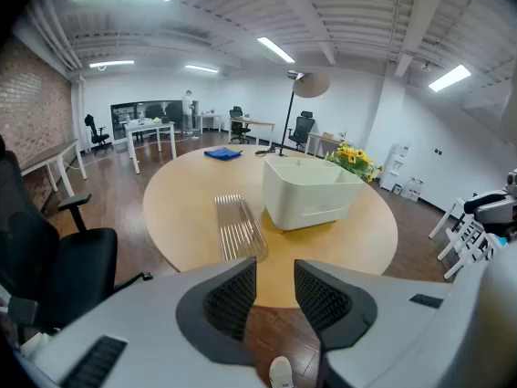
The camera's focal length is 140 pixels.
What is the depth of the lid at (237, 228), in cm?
28.4
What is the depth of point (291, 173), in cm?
31.8
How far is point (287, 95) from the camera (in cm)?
353.3
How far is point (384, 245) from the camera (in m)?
0.287
